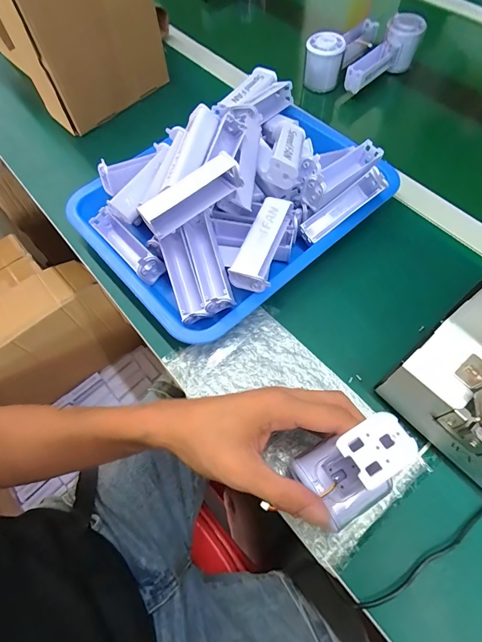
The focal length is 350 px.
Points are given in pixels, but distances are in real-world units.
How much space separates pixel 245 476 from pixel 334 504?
71 mm

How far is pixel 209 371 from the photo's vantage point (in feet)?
1.132

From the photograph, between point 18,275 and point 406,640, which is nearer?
point 406,640

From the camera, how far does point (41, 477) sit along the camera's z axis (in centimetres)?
34.8

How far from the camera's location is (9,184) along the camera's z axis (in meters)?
0.997

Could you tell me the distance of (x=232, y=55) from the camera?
2.829ft

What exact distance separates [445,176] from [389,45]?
103.3 centimetres

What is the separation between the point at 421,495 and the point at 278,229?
0.888ft

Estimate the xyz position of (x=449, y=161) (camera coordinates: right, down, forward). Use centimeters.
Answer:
(80.5, -61.6, 135.8)

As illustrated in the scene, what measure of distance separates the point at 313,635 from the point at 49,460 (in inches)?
15.13

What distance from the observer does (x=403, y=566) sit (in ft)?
0.883

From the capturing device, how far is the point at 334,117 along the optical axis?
609mm

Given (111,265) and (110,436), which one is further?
(111,265)

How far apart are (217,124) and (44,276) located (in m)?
0.686

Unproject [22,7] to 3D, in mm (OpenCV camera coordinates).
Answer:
(-272, -390, 438)

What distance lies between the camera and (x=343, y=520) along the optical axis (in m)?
0.255

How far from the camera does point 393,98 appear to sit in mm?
851

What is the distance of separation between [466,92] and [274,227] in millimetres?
1297

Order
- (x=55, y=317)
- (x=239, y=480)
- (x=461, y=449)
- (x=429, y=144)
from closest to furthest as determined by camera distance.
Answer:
(x=239, y=480) → (x=461, y=449) → (x=55, y=317) → (x=429, y=144)

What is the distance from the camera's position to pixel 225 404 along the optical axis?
0.871 feet

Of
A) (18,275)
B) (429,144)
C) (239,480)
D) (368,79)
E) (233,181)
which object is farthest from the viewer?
(429,144)

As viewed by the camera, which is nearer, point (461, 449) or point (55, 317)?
point (461, 449)

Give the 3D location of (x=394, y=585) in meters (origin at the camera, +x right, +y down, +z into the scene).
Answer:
(0.116, 0.199, 0.265)
